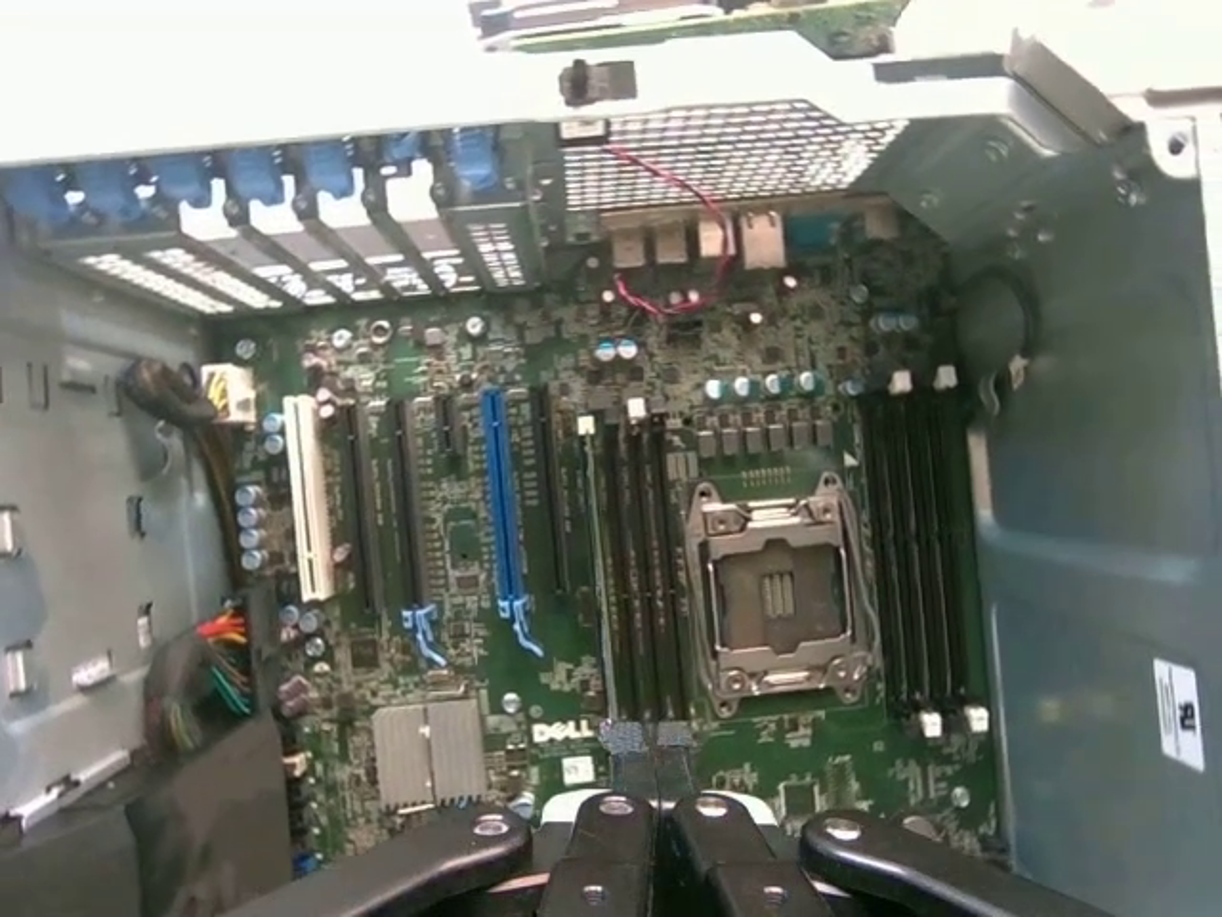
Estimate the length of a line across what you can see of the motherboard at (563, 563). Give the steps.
Physical size ~ 30.9 cm
Edges: (278, 589), (971, 528)
Size in the image = sqrt((971 - 278)**2 + (589 - 528)**2) = 696 px
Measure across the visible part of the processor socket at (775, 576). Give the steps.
Physical size ~ 8.4 cm
Edges: (768, 501), (786, 691)
Size in the image = sqrt((786 - 768)**2 + (691 - 501)**2) = 191 px
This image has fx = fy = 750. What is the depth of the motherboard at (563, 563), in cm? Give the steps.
Depth = focal length * physical size / size in the image = 750 * 30.9 / 696 = 33.3 cm
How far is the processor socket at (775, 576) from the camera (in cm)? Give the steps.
Depth = focal length * physical size / size in the image = 750 * 8.4 / 191 = 33.0 cm
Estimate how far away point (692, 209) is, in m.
0.304
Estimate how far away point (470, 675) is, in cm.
33.1
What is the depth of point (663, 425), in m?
0.325
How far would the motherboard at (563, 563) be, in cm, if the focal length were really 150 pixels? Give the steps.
Depth = focal length * physical size / size in the image = 150 * 30.9 / 696 = 6.7 cm
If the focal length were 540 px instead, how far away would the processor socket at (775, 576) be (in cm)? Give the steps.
Depth = focal length * physical size / size in the image = 540 * 8.4 / 191 = 23.7 cm
